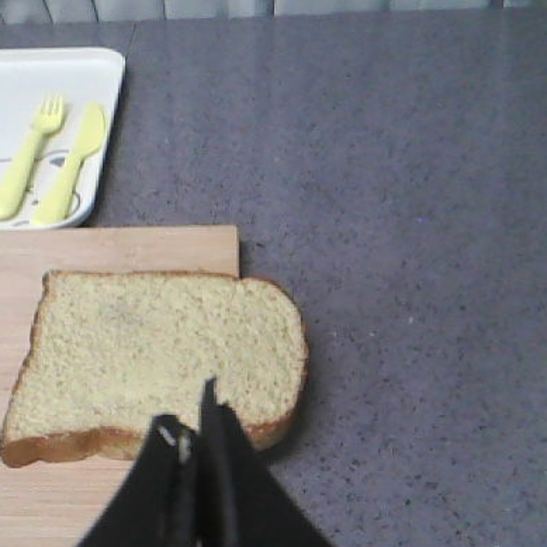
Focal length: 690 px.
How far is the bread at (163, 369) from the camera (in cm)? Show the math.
Actual span ≈ 13.9 cm
Edges: (21, 369), (304, 369)
Apparent span = 304 - 21 = 283 px
Depth = focal length * actual span / apparent span = 690 * 13.9 / 283 = 33.9 cm
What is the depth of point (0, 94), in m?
0.609
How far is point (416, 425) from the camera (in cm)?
34.2
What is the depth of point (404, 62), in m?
0.615
